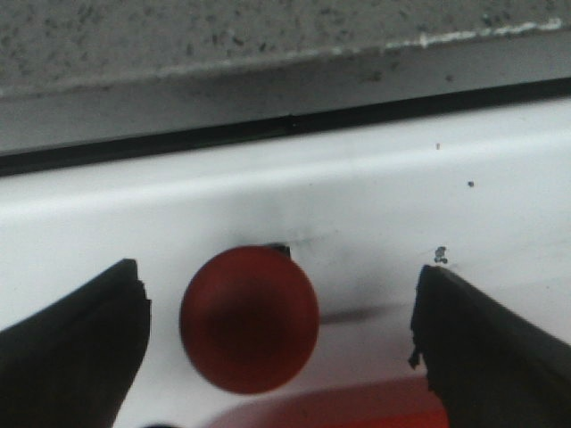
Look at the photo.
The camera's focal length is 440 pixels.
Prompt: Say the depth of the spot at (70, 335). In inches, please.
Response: 3.0

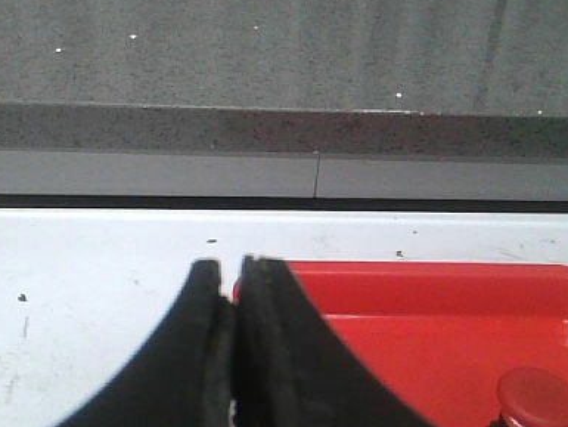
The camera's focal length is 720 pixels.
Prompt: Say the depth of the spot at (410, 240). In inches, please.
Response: 23.2

